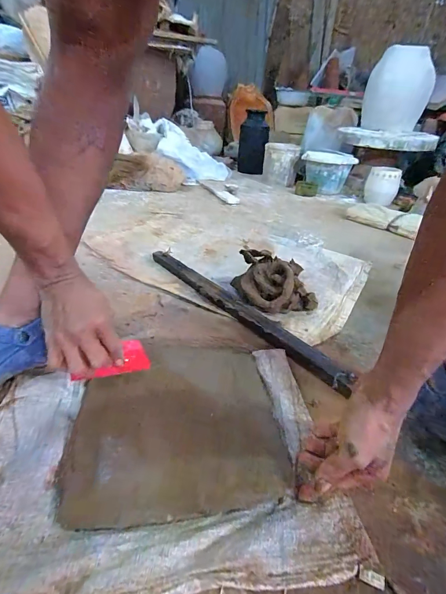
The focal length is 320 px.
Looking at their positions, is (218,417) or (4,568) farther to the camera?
(218,417)

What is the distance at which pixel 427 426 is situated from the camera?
0.414m

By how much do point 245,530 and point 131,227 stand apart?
0.861 m

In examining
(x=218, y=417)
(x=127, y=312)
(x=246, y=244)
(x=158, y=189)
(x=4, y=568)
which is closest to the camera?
(x=4, y=568)

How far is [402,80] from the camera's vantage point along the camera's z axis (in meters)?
1.405

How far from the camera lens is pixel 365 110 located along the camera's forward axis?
1.502 metres

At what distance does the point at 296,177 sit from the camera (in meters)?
1.574

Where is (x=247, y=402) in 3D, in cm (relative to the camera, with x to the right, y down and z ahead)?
(3.4, 14.6, 44.7)

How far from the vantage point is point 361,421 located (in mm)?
311

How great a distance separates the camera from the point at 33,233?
367 millimetres

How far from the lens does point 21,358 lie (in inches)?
17.41

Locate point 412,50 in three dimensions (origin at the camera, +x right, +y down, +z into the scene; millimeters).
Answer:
(809, -1051, 1369)

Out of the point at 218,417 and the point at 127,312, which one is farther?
the point at 127,312

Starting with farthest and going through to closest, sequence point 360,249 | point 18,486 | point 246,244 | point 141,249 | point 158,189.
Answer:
point 158,189
point 360,249
point 246,244
point 141,249
point 18,486

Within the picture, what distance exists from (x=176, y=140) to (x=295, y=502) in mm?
1616

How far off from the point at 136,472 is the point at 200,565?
115 mm

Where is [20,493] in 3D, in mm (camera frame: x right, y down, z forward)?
(-211, 205, 334)

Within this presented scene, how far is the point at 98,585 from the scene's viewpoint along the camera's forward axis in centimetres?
28.1

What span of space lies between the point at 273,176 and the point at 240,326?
114.8 cm

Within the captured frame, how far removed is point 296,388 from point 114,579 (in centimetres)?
30.0

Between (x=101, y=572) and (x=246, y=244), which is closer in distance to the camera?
(x=101, y=572)

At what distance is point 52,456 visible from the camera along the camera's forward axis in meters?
0.372

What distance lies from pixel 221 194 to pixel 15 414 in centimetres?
115.3
